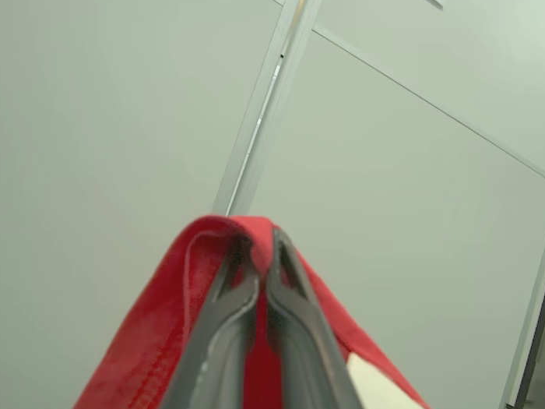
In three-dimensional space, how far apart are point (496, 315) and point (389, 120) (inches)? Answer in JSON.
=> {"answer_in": 27.1}
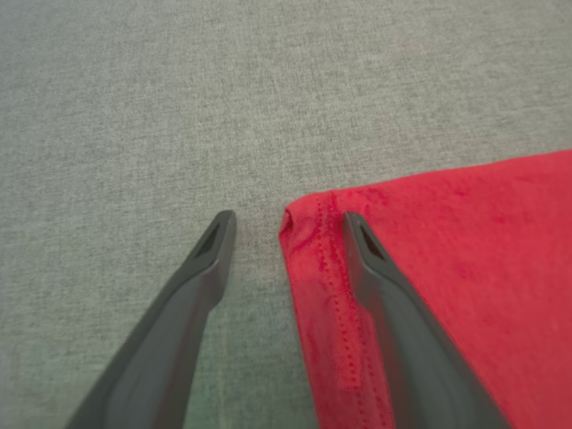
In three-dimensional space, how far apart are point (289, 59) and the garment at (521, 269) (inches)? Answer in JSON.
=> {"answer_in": 4.7}
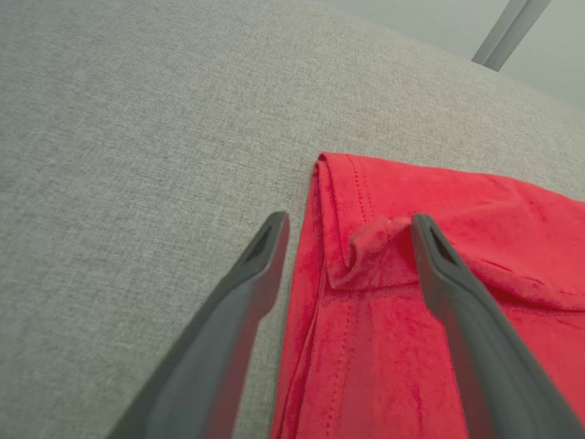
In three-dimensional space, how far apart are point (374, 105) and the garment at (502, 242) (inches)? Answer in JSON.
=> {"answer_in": 4.9}
